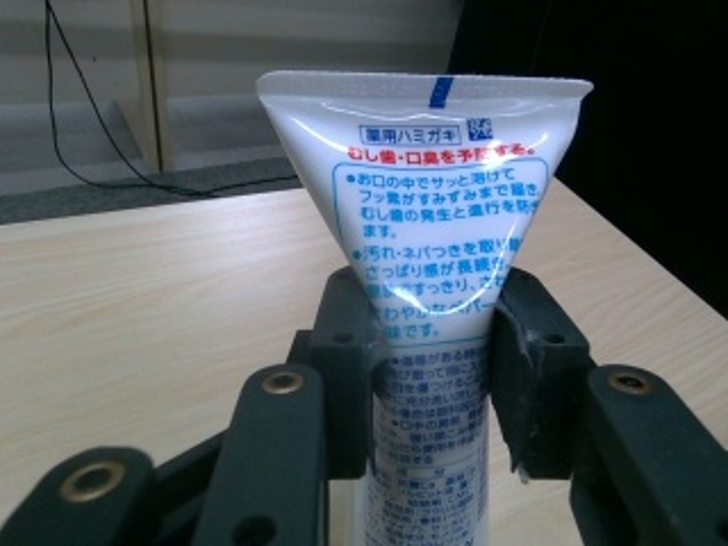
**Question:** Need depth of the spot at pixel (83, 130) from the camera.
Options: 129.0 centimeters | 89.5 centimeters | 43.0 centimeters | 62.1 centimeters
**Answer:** 129.0 centimeters

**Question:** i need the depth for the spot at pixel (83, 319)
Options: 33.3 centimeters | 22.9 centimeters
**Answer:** 33.3 centimeters

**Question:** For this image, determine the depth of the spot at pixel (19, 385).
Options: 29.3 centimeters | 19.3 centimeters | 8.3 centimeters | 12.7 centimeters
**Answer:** 29.3 centimeters

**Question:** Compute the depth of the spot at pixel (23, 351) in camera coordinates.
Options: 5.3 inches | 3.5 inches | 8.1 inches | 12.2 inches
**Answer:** 12.2 inches

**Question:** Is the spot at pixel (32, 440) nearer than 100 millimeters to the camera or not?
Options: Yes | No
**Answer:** No

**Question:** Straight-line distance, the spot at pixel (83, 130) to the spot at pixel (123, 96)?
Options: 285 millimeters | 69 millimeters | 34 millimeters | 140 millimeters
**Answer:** 140 millimeters

